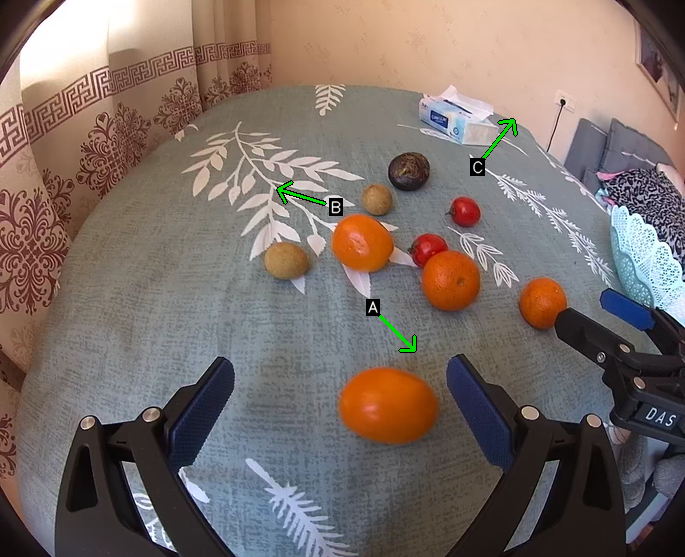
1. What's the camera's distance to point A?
roughly 5.8 inches
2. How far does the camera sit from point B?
roughly 9.7 inches
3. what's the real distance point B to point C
roughly 55.7 inches
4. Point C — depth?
roughly 37.8 inches
